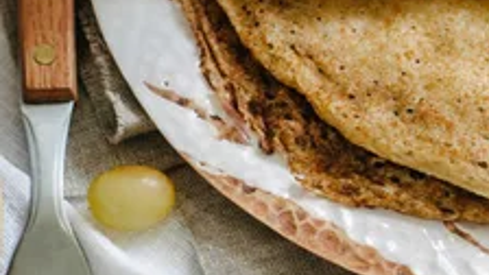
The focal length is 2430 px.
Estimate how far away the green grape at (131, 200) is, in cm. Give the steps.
Edges: (87, 200), (175, 200)
Real size ≈ 2.6 cm
Size in the image = 175 − 87 = 88 px
Distance = focal length × real size / size in the image = 2430 × 2.6 / 88 = 71.8 cm
